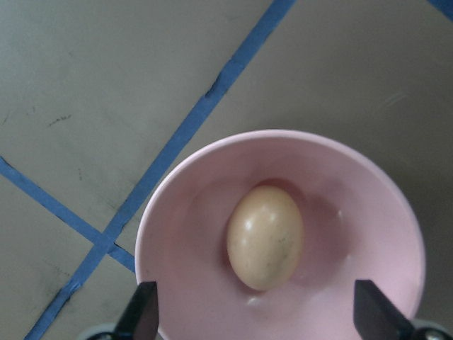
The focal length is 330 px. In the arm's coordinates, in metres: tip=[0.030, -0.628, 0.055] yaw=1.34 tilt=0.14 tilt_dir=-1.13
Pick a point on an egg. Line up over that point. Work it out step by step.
Egg: pixel (265, 233)
Where the gripper would land: (255, 264)
Error right in the image: about 0.005 m
Error up in the image: about 0.018 m
Image right, in the arm's axes = (cos(yaw), sin(yaw)) = (cos(1.34), sin(1.34)) = (0.229, 0.973)
Image up, in the arm's axes = (-sin(yaw), cos(yaw)) = (-0.973, 0.229)
Move = error right * image right + error up * image up = 0.005 * (0.229, 0.973) + 0.018 * (-0.973, 0.229) = (-0.016, 0.009) m
Target = tip + move = (0.030, -0.628) + (-0.016, 0.009) = (0.014, -0.619) m
Length of the move = sqrt((-0.016)^2 + 0.009^2) = 0.018 m
Lined up before moving (within 0.02 m)? 0.018 < 0.02, so yes
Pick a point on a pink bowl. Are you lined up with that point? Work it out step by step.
Pink bowl: pixel (362, 231)
Where the gripper would land: (255, 264)
Error right in the image: about 0.058 m
Error up in the image: about 0.022 m
Image right, in the arm's axes = (cos(yaw), sin(yaw)) = (cos(1.34), sin(1.34)) = (0.229, 0.973)
Image up, in the arm's axes = (-sin(yaw), cos(yaw)) = (-0.973, 0.229)
Move = error right * image right + error up * image up = 0.058 * (0.229, 0.973) + 0.022 * (-0.973, 0.229) = (-0.008, 0.061) m
Target = tip + move = (0.030, -0.628) + (-0.008, 0.061) = (0.022, -0.567) m
Length of the move = sqrt((-0.008)^2 + 0.061^2) = 0.062 m
Lined up (within 0.02 m)? 0.062 >= 0.02, so no
